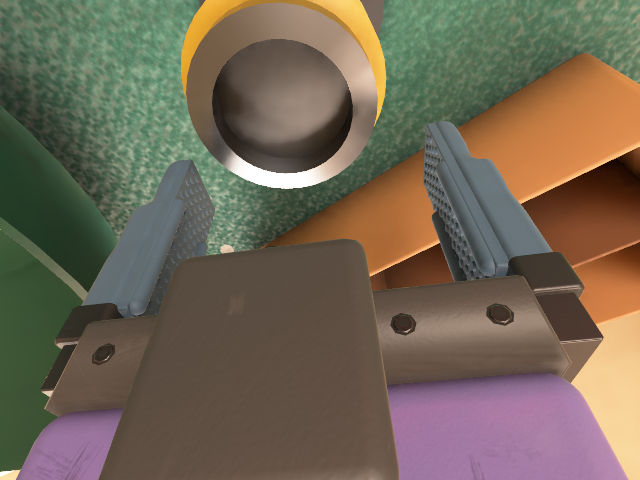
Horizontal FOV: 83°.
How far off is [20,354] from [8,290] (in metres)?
0.061

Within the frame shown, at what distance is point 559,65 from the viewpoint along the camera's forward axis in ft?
0.751

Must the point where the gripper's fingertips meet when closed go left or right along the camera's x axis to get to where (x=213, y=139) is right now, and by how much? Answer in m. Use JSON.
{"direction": "left", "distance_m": 0.032}

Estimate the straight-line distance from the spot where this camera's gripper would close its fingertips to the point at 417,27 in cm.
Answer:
12.6

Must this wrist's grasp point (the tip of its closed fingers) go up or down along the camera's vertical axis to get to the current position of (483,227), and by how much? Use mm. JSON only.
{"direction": "down", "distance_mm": 27}

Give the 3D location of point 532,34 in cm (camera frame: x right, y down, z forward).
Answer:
(12.7, -12.3, 21.7)

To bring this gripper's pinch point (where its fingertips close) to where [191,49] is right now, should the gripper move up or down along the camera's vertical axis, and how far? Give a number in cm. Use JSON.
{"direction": "up", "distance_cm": 3.0}

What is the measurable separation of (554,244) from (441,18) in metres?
0.166

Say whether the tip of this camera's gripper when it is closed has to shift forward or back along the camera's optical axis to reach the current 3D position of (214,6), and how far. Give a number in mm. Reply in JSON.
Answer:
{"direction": "back", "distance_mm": 49}

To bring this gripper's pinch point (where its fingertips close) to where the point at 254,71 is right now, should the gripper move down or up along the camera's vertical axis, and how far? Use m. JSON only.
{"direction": "up", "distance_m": 0.023}

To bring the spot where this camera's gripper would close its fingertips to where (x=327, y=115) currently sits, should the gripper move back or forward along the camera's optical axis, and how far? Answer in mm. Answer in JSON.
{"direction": "back", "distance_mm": 30}

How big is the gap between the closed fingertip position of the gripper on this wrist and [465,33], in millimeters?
143

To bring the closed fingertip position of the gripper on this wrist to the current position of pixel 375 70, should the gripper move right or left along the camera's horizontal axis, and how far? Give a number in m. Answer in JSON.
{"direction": "right", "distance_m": 0.022}

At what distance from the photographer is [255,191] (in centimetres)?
29.3

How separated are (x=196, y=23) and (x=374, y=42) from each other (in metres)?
0.055

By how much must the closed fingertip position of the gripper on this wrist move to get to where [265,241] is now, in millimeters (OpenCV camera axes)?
(-46, 31, 178)

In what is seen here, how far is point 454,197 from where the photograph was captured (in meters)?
0.109

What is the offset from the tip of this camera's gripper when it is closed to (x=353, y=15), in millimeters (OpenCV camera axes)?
(14, -38, -46)

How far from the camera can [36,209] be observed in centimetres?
13.3

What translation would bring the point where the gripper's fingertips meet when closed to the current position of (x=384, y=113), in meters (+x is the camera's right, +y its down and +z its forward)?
(0.048, -0.057, 0.094)
